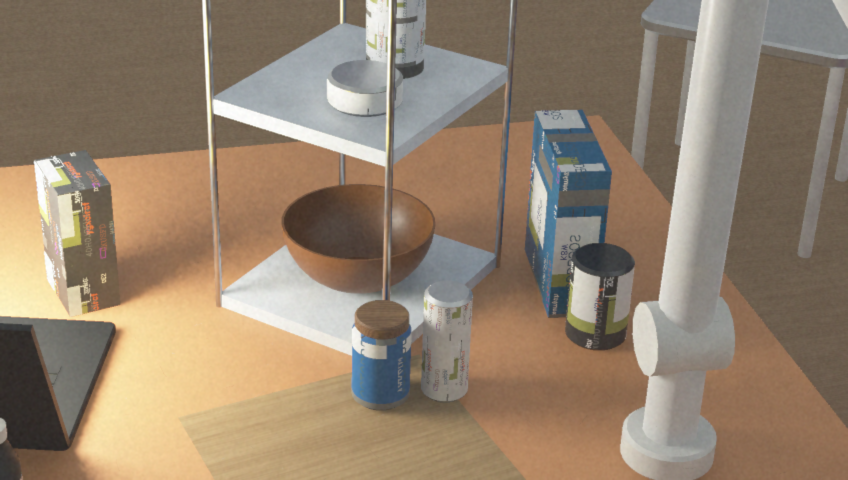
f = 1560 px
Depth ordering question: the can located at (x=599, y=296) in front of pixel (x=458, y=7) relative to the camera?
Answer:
yes
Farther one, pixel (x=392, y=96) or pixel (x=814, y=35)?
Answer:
pixel (x=814, y=35)
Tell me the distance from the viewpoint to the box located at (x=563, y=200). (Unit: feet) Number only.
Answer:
6.0
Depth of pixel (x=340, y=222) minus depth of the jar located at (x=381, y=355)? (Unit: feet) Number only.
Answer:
1.0
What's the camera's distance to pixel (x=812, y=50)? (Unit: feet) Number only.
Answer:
10.0
